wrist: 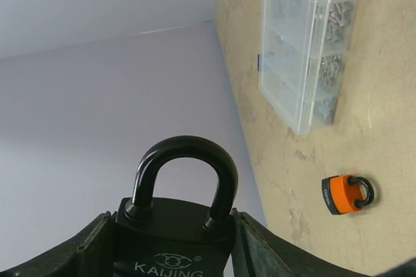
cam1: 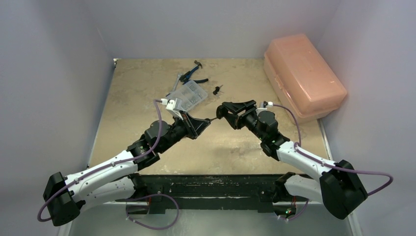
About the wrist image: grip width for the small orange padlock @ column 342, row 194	4.1 cm
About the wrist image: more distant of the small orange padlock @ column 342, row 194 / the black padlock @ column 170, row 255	the small orange padlock
